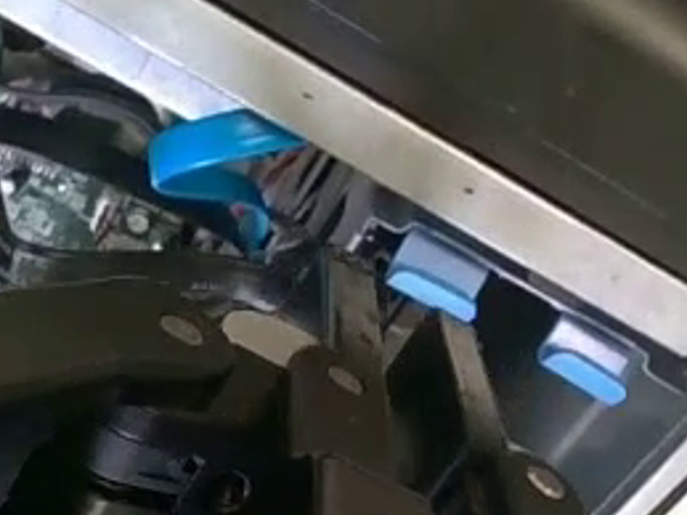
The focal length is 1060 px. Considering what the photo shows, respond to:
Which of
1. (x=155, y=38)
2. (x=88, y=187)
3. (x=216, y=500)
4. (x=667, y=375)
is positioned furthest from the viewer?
(x=88, y=187)

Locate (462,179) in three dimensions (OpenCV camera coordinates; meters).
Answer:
(0.018, -0.012, 0.163)

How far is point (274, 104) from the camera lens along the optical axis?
15.9 cm

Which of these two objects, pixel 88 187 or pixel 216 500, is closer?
pixel 216 500

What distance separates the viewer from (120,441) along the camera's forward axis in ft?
0.354

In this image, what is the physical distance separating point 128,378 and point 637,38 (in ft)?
0.298

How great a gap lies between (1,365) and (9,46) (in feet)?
0.784

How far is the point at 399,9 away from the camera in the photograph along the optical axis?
5.98 inches

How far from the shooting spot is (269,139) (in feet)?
0.557

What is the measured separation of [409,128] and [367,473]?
72mm

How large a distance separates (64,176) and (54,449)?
24.1 cm

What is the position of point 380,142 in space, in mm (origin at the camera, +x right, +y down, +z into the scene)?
(6, -17, 161)

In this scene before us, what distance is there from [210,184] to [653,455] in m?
0.102

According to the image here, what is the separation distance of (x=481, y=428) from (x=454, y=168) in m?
0.045

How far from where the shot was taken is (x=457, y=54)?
0.154 metres

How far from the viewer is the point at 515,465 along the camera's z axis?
0.410 feet

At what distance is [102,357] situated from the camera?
4.07 inches

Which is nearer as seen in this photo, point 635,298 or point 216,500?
point 216,500

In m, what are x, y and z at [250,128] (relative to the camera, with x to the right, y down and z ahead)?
(-0.015, -0.020, 0.170)

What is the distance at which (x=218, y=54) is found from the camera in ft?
0.515

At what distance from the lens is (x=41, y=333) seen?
0.330ft

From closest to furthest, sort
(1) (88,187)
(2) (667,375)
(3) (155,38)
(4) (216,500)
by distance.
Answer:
1. (4) (216,500)
2. (3) (155,38)
3. (2) (667,375)
4. (1) (88,187)
